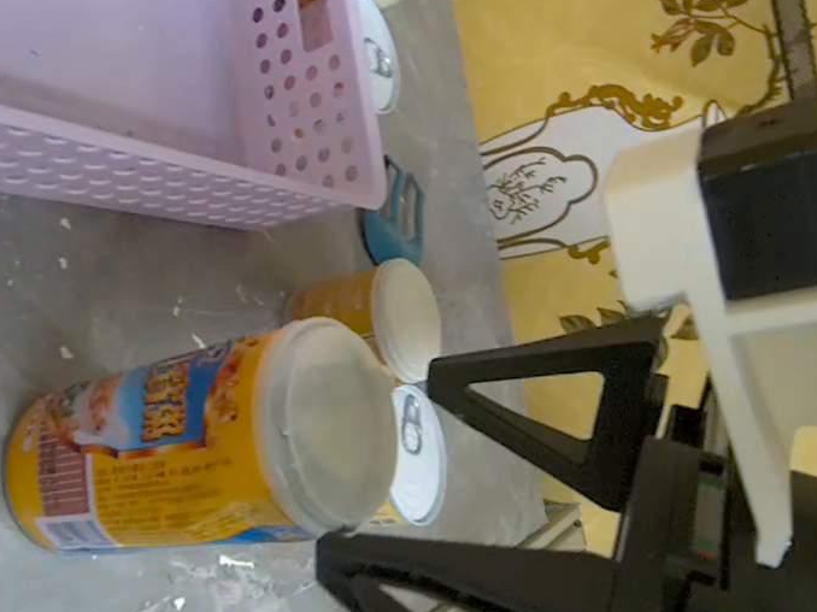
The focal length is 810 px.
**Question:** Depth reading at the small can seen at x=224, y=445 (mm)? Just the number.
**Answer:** 252

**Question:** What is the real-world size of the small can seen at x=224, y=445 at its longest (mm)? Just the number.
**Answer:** 152

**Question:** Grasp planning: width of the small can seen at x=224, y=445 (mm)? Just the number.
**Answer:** 60

